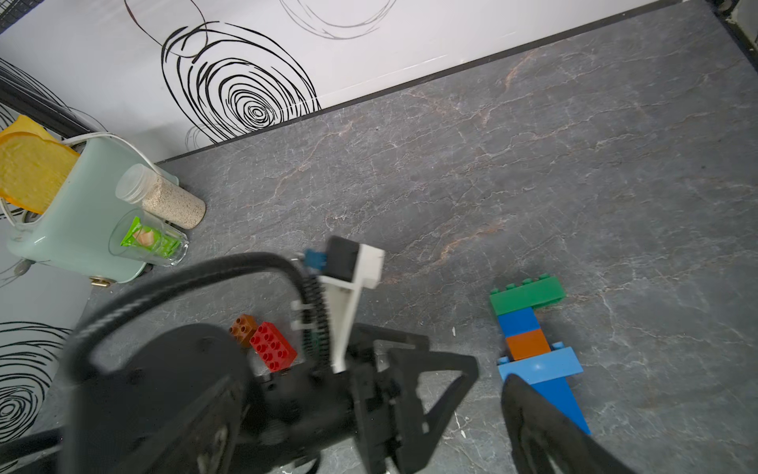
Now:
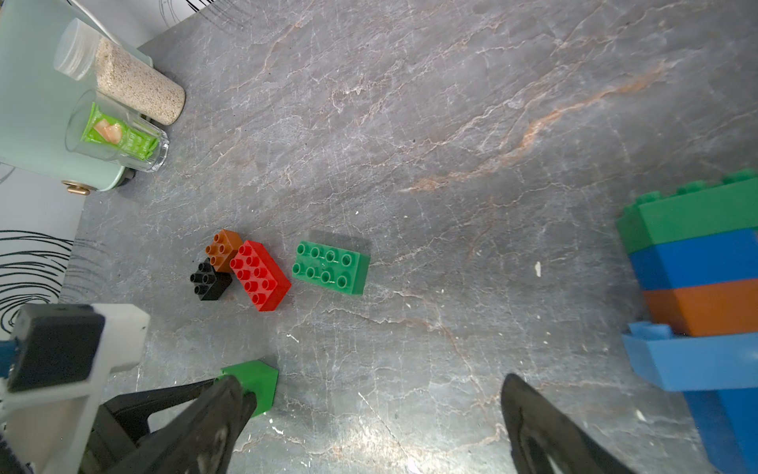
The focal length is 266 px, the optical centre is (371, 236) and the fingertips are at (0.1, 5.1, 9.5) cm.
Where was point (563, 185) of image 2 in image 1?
[462, 282]
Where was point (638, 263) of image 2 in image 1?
[498, 325]
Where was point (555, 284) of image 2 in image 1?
[463, 339]
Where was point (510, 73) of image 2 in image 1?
[431, 216]
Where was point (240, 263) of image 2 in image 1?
[258, 339]
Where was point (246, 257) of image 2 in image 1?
[264, 334]
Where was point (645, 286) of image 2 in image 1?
[504, 338]
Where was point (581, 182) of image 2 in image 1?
[470, 280]
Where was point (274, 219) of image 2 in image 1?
[283, 304]
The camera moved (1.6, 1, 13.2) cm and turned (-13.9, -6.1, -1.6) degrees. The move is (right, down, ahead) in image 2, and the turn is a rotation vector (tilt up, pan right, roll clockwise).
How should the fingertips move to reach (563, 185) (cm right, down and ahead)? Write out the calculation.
Same point in image 1: (462, 282)
Lens distortion: small
Without the rotation = (462, 282) rotated by (13.9, 6.1, 1.6) degrees = (493, 221)
Disparity in x = 493 - 563 = -70 px
Pixels from centre = 493 - 371 = 122 px
Depth = (focal length · move right - pixels from centre · move ahead) / disparity = (266 · 1.6 - 122 · 13.2) / (-70) = (425.6 - 1610.4) / (-70) = -1184.8 / (-70) = 16.9 cm
Right of the camera ≈ 12.3 cm
Down from the camera ≈ -3.0 cm
Offset = (right, down, depth) - fingertips = (12.3, -3.0, 16.9) - (0.1, 5.1, 9.5) = (12.2, -8.1, 7.4) cm
Would closing now pinch that exact spot? no
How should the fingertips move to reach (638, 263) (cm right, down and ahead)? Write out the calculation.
Same point in image 1: (498, 325)
Lens distortion: small
Without the rotation = (498, 325) rotated by (13.9, 6.1, 1.6) degrees = (525, 264)
Disparity in x = 525 - 638 = -113 px
Pixels from centre = 525 - 371 = 154 px
Depth = (focal length · move right - pixels from centre · move ahead) / disparity = (266 · 1.6 - 154 · 13.2) / (-113) = (425.6 - 2032.8) / (-113) = -1607.2 / (-113) = 14.2 cm
Right of the camera = (x - centre x) · depth / focal length = (638 - 371) · 14.2 / 266 = 14.3 cm
Down from the camera = (y - centre y) · depth / focal length = (263 - 236) · 14.2 / 266 = 1.4 cm
Offset = (right, down, depth) - fingertips = (14.3, 1.4, 14.2) - (0.1, 5.1, 9.5) = (14.2, -3.7, 4.7) cm
Would closing now pinch that exact spot? no
